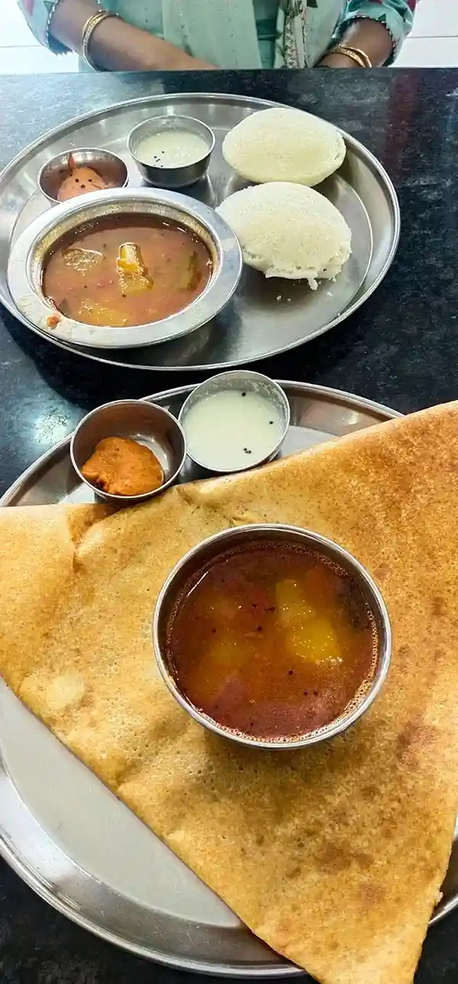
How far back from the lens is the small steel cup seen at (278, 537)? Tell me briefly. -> 45.3cm, roughly.
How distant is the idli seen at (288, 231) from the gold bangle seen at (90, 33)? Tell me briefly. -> 32.1cm or so.
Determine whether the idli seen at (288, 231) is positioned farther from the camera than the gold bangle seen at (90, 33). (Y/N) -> N
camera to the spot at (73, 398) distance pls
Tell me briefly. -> It's roughly 57.2cm from the lens.
